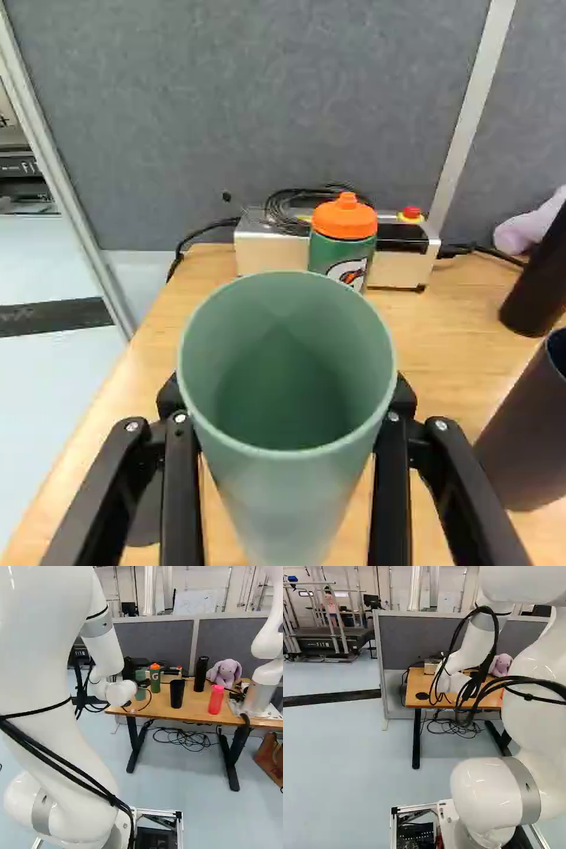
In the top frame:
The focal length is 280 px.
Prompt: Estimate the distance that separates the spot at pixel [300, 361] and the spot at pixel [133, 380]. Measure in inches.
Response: 12.3 inches

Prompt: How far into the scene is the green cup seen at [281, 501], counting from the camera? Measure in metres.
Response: 0.088 metres

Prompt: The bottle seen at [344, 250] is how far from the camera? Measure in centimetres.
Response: 29.3 centimetres

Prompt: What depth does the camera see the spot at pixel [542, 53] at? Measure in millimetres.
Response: 482 millimetres

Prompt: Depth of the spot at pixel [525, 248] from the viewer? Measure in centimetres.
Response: 61.7 centimetres

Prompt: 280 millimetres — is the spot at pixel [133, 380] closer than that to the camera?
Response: no

